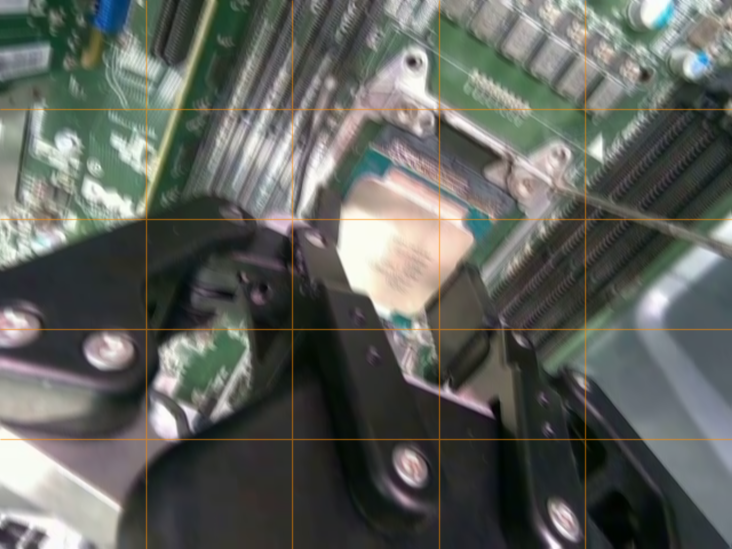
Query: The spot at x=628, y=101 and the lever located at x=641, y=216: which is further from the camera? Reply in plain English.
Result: I think the spot at x=628, y=101.
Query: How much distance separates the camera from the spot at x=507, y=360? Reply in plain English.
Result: Approximately 106 mm.
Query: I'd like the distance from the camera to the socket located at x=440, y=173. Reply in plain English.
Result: It's about 152 mm away.
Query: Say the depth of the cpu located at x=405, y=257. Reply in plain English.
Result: It's roughly 148 mm from the lens.
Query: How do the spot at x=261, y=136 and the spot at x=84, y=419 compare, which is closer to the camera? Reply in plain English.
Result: The spot at x=84, y=419 is in front.
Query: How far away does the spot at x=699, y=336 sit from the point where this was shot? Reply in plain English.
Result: Estimated at 151 mm.
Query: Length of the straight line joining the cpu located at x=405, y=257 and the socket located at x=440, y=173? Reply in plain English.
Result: Looks like 32 mm.
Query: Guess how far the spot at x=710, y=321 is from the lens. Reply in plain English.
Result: Depth: 150 mm.
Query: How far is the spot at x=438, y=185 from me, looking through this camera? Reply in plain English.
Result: I'd estimate 141 mm.
